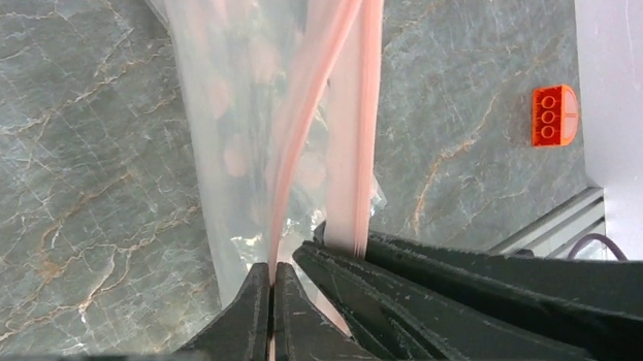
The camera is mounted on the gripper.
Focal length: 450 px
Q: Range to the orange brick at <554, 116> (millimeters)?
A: 477 mm.
